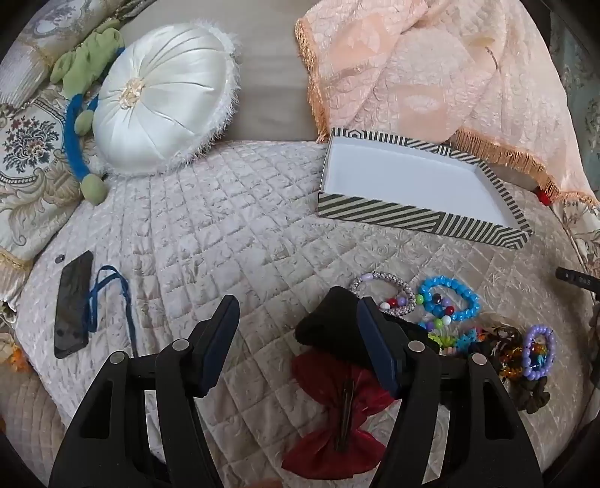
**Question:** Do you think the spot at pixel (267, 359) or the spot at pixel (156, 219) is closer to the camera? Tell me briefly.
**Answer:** I'd say the spot at pixel (267, 359).

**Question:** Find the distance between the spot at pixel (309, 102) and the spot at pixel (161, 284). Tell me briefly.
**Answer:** Roughly 392 mm in a straight line.

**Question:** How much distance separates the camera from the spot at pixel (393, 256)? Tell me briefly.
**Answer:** About 237 mm.

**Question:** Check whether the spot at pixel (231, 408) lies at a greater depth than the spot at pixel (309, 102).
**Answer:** No

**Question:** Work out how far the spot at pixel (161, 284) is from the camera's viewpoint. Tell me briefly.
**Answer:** Its depth is about 217 mm.

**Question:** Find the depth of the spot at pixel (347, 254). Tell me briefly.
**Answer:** It's about 240 mm away.

